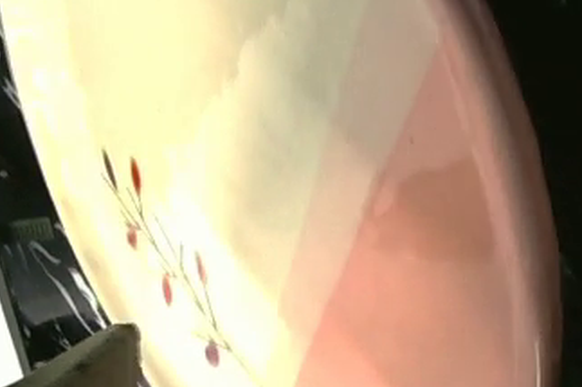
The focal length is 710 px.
depth to the pale round plate at column 271, row 101:
15 cm
required lateral move for the pale round plate at column 271, row 101:
Left
